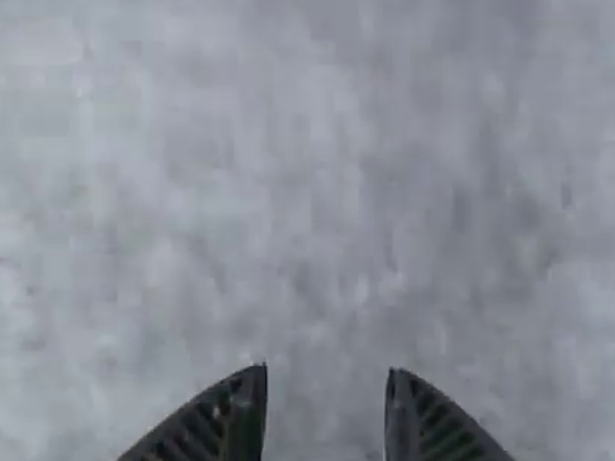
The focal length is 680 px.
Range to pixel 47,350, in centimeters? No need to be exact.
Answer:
14 cm.
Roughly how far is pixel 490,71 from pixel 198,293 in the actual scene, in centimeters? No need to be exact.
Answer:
8 cm.
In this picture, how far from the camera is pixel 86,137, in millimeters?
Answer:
148 mm.
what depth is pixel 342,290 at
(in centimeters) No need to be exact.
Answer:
14 cm.
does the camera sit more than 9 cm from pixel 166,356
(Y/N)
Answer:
Y.
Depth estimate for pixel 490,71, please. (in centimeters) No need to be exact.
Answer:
15 cm.
